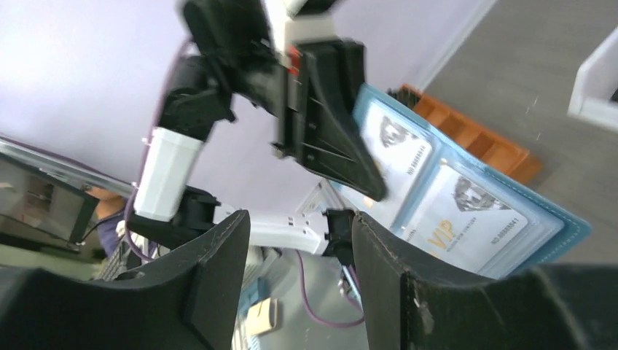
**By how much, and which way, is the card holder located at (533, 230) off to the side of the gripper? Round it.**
Best guess: 12 cm right.

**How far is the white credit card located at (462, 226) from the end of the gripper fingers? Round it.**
approx 11 cm

